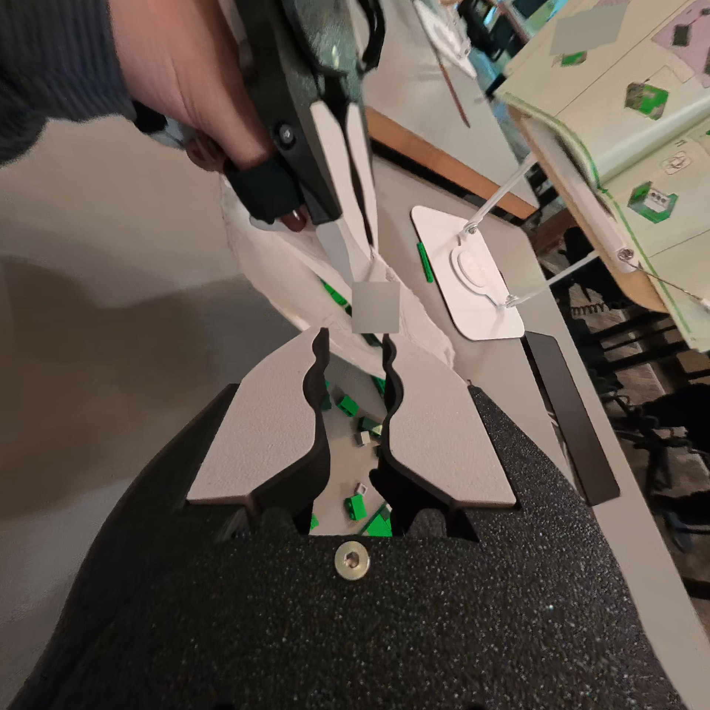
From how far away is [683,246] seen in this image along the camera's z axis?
27.4 centimetres

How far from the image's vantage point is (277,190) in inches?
5.05

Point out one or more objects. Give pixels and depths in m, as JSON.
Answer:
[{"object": "bag", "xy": [284, 276], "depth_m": 0.164}]

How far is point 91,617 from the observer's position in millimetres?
46

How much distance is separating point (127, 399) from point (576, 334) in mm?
2213

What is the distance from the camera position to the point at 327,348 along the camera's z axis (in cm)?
12.6

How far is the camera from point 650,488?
1745 millimetres

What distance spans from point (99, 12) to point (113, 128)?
216 millimetres

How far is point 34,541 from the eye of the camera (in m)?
0.147

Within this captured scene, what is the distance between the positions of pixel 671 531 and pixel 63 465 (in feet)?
9.520

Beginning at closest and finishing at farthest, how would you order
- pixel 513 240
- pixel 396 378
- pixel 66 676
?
pixel 66 676 < pixel 396 378 < pixel 513 240

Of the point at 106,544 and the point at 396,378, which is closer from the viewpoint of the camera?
the point at 106,544

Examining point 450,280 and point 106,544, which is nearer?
point 106,544

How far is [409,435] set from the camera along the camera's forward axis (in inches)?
3.02

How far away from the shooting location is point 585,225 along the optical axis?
0.324 m

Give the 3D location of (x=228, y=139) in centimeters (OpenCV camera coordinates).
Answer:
(-5.1, -8.6, 11.9)

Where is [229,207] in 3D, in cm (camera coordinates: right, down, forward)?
(-7.3, -8.6, 17.4)

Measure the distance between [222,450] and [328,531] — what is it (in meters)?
0.178
